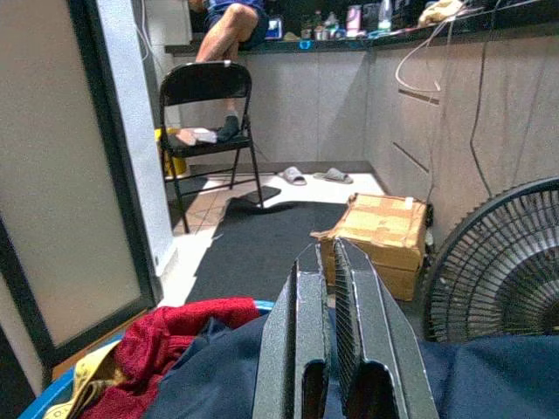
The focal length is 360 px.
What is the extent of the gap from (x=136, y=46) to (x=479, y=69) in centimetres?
98.4

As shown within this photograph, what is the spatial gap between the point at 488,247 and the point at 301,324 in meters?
0.403

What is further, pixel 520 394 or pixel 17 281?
pixel 17 281

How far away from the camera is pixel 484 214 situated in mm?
397

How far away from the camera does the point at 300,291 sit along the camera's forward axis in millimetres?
84

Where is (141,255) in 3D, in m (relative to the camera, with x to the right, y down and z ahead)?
(-0.435, 0.143, 1.102)

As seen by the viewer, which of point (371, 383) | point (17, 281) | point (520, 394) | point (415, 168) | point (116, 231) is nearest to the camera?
point (371, 383)

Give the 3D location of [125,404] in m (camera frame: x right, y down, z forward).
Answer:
(-0.121, 0.151, 0.275)

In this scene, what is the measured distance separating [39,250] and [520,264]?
38.07 inches

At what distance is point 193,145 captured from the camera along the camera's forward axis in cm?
159.0

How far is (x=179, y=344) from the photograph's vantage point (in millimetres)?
329

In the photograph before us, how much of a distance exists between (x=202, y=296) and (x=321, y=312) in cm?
121.1

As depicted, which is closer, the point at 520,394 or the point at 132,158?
the point at 520,394

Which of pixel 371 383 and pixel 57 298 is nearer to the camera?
pixel 371 383

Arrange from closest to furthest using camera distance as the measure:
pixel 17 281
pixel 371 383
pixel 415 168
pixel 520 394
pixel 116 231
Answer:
1. pixel 371 383
2. pixel 520 394
3. pixel 17 281
4. pixel 116 231
5. pixel 415 168

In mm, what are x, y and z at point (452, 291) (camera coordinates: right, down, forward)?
(203, 98, 428)

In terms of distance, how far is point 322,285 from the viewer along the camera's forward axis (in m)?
0.087

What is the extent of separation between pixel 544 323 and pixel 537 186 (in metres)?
0.155

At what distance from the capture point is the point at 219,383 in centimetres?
27.6

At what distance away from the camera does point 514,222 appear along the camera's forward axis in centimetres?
39.4

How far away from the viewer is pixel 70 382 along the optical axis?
0.964 ft

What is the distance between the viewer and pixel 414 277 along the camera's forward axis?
1107mm

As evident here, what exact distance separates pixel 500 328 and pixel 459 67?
921 millimetres
